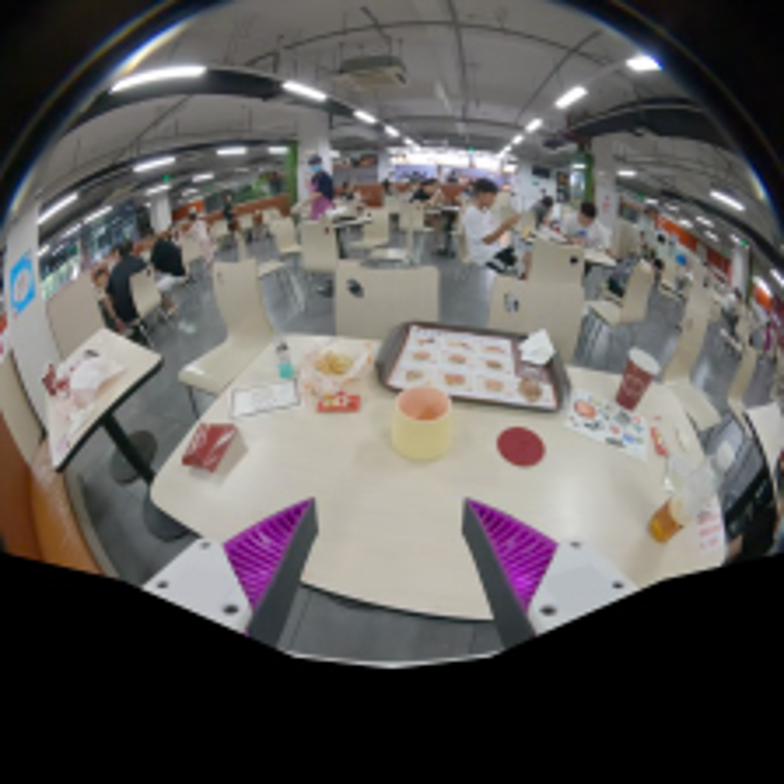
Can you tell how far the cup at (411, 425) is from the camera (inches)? 17.4
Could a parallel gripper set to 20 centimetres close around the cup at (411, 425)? yes
